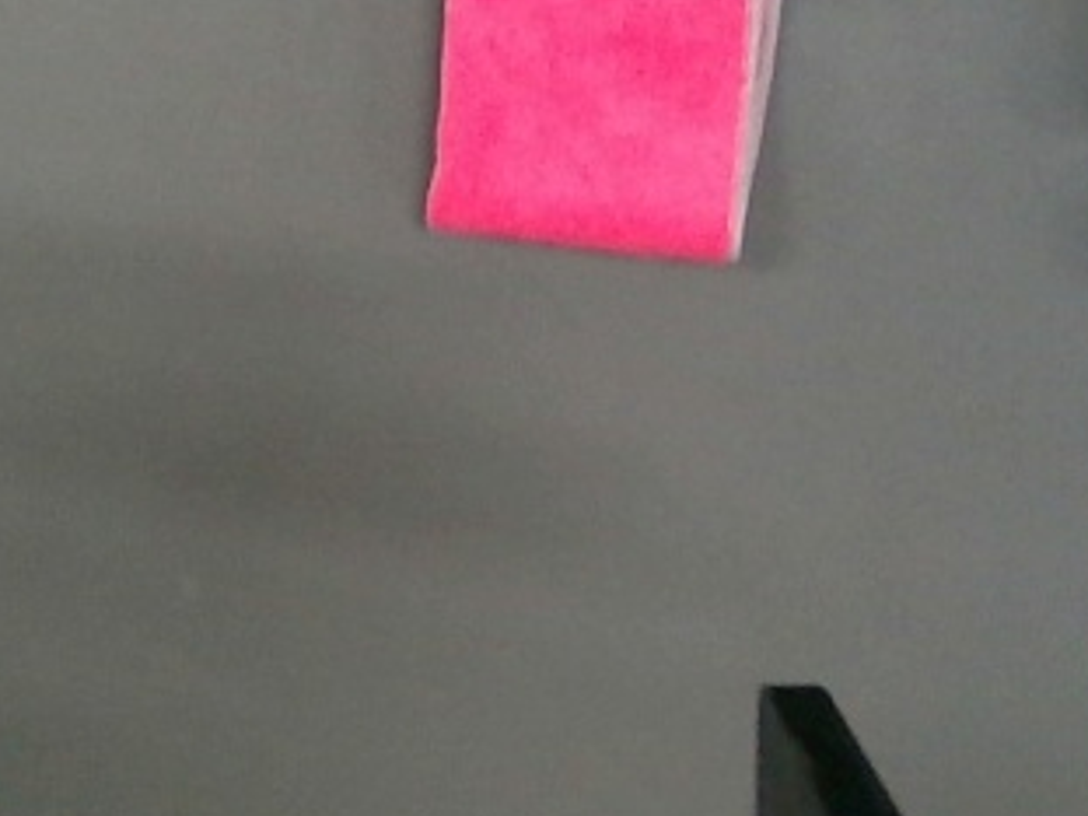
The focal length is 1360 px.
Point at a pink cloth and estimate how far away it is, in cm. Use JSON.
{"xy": [603, 54], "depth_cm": 51.0}
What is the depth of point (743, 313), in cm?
53.4
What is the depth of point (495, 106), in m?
0.520
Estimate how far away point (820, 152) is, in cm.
51.9
